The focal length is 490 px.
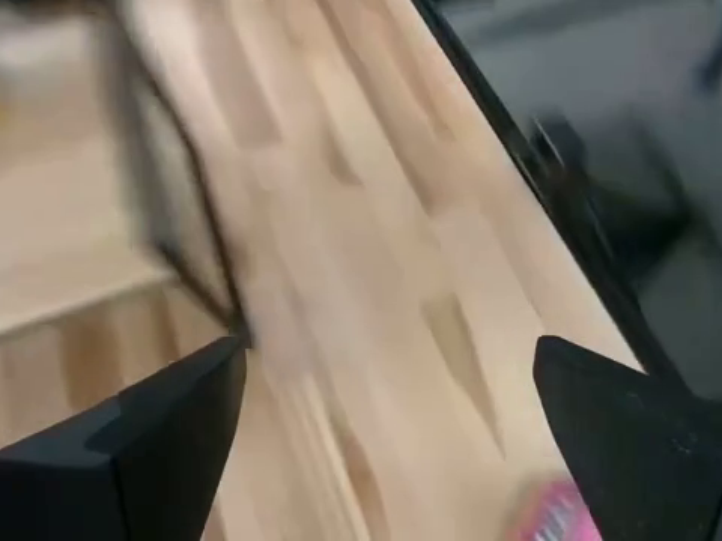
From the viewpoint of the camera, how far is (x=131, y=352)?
1.214ft

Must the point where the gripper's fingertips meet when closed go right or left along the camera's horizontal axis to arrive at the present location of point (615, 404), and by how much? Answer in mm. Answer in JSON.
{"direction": "right", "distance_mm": 33}

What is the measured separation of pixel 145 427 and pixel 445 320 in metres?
0.330

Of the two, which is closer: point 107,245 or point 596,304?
point 107,245

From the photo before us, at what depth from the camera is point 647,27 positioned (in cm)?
52.0

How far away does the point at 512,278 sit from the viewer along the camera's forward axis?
1.292 feet

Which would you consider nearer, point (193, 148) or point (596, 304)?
point (596, 304)

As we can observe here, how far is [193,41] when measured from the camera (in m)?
0.511

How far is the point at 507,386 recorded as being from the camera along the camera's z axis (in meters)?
0.355

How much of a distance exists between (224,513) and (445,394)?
17.1 centimetres

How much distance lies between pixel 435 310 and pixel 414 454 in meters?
0.109

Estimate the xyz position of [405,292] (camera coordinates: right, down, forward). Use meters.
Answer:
(0.035, 0.017, 0.389)

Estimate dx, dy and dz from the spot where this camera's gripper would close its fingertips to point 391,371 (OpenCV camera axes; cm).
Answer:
(1.5, 5.5, 25.1)

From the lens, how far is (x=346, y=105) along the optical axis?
472 mm

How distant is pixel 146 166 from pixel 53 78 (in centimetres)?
10.1

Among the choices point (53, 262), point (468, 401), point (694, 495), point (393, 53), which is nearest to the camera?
point (694, 495)

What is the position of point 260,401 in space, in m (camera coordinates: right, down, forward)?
(-0.073, 0.096, 0.352)

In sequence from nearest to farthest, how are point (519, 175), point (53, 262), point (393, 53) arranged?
point (53, 262) < point (519, 175) < point (393, 53)

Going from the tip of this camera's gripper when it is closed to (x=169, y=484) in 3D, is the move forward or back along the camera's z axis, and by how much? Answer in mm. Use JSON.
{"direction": "back", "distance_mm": 40}

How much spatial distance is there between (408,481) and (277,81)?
1.262 ft

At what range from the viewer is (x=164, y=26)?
0.521 meters

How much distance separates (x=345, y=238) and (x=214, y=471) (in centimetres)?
32.9

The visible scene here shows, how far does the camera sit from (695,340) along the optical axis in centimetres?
37.0

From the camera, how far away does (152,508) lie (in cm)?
6.6

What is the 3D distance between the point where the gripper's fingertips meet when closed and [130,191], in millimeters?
208

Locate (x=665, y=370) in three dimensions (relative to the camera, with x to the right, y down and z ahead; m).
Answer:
(0.224, 0.074, 0.359)

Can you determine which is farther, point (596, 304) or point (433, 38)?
point (433, 38)
